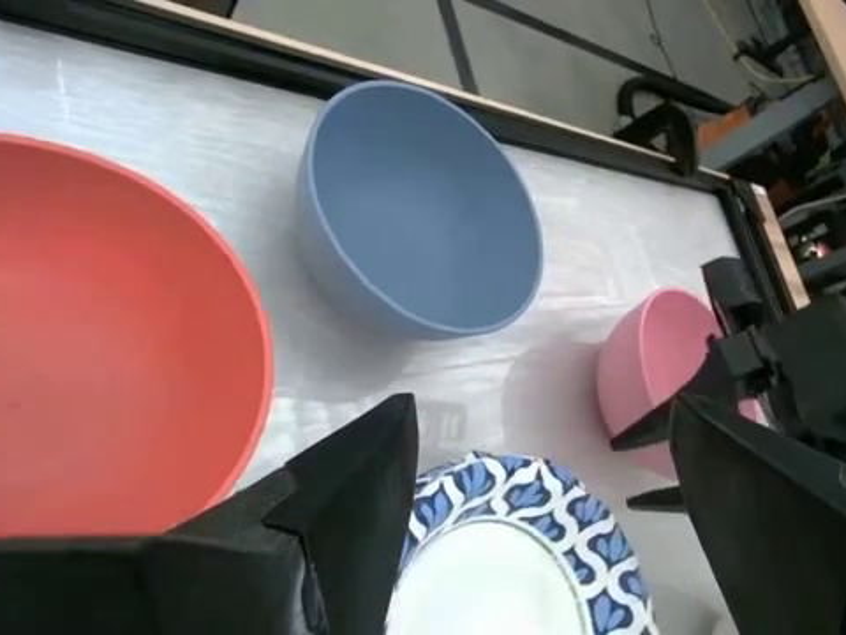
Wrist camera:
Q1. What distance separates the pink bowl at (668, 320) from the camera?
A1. It's 47.7 centimetres away.

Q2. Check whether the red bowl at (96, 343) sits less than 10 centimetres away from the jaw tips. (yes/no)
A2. No.

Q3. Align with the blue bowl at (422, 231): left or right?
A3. My answer: left.

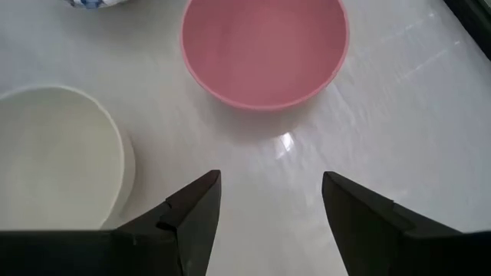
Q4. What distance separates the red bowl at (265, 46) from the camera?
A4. It's 27.7 centimetres away.

